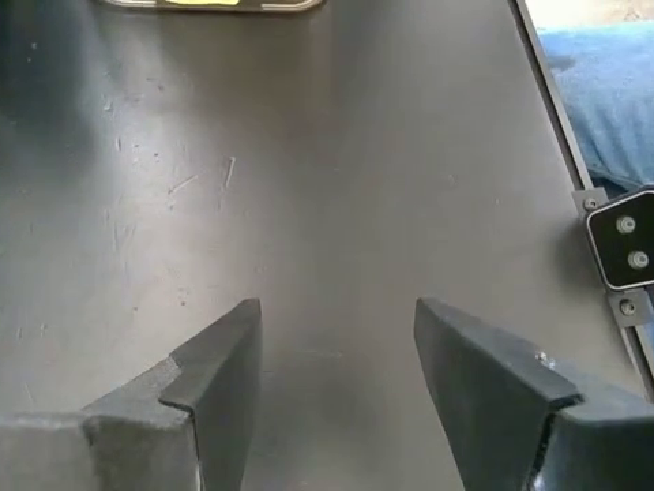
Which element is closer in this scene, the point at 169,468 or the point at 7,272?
the point at 169,468

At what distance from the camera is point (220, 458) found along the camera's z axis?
7.1 centimetres

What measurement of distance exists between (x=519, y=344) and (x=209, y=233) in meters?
0.168

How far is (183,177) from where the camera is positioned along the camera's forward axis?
0.226 m

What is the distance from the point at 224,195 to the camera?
8.91 inches

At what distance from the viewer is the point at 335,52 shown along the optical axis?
0.867 feet

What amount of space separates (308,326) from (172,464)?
161mm

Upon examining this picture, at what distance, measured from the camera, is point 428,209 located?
0.792 feet

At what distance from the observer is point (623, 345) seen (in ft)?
0.771

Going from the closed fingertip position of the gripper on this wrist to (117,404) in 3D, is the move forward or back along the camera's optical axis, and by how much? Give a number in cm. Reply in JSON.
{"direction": "back", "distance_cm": 5.1}

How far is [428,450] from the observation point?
0.669ft

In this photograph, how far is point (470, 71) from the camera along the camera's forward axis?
27.4 centimetres

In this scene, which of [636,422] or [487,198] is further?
[487,198]

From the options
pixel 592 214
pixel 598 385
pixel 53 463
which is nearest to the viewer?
pixel 53 463

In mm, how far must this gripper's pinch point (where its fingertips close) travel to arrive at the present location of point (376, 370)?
111

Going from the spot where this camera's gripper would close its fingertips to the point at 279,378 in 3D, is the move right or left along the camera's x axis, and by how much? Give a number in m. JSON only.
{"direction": "left", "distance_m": 0.025}

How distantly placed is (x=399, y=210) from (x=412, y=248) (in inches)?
0.86

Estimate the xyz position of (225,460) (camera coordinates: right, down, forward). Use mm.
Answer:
(-18, 37, 75)

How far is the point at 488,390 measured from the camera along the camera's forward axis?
7.5 cm

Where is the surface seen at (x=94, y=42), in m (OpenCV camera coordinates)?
(-0.132, -0.115, 0.241)

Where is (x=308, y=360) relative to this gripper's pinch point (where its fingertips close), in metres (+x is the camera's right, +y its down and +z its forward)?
(-0.012, 0.034, 0.098)

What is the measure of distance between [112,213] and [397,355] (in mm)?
157

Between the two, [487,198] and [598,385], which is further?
[487,198]

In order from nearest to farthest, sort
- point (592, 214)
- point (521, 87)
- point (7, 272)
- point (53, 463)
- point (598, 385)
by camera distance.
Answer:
point (53, 463) → point (598, 385) → point (7, 272) → point (592, 214) → point (521, 87)

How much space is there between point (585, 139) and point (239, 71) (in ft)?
1.790

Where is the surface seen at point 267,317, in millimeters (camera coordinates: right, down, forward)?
(-29, 34, 211)

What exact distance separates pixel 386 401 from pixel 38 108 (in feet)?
0.765
